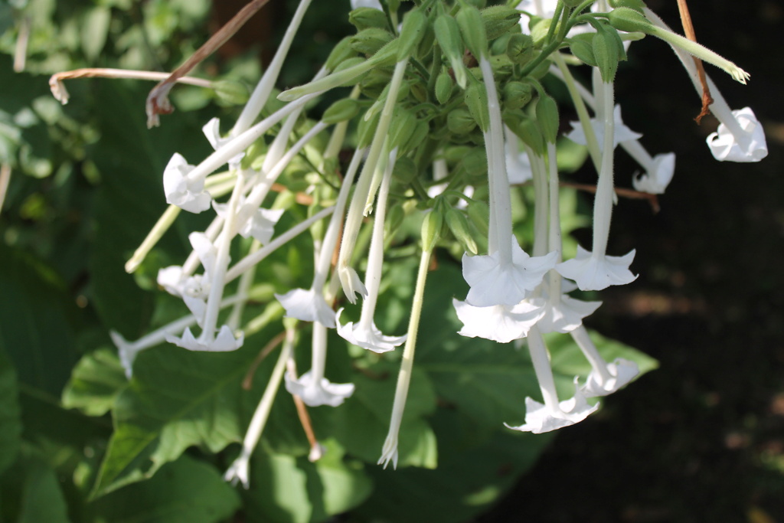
Q: What is the length of the long flower tube seen at (602, 203) at its widest or tallest, whichever is longer? I need it in mm. No need to be exact. Number only.
A: 78
Q: How much distance lies between the green flower bud seen at (452, 45) and the white tubular flower seen at (550, 395), point to point? I need it in mm. No need to be exact. Number only.
A: 148
Q: How far from the camera would you say the dried twig seen at (113, 73) is? I need it in mm. No need to be exact. Number only.
A: 425
Q: Which lies at a shorter distance from the camera: the white tubular flower seen at (550, 395) or the green flower bud seen at (452, 45)?
A: green flower bud
